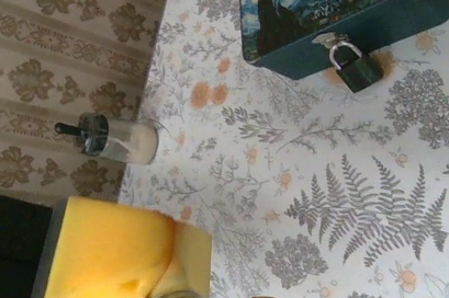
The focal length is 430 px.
[request] In a left-to-right scan of the image, is the padlock met before or after the midpoint?
[reply] after
[request] Suppose the padlock and a cup placed at the exact middle of the image trade positions. Which way does the padlock travel, right or left?
[reply] left
